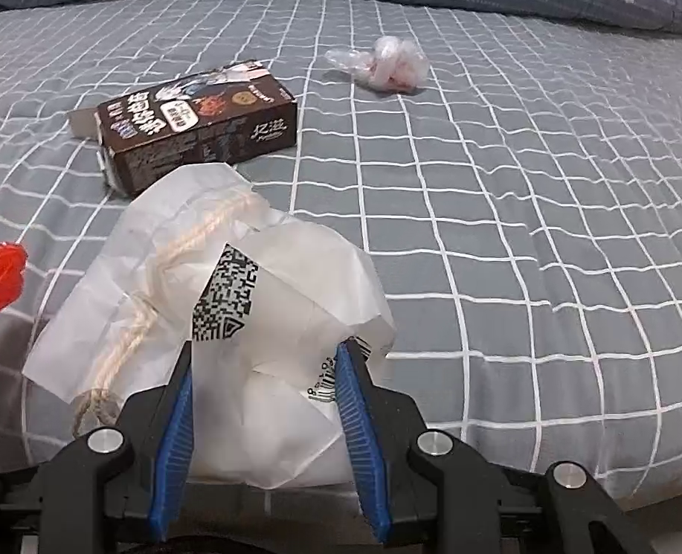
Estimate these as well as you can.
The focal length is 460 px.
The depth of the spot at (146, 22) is 65.3 cm.
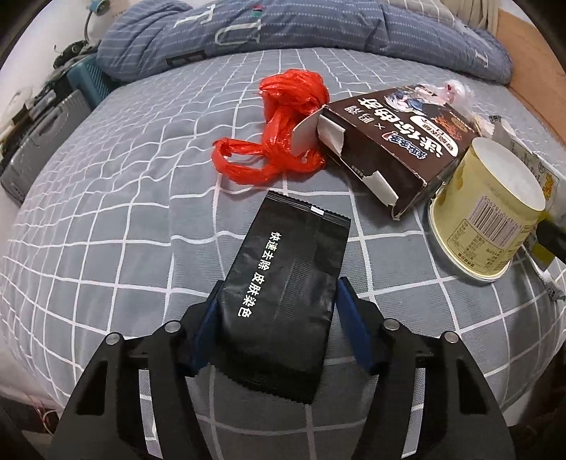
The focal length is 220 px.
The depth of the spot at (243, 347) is 8.9 cm.
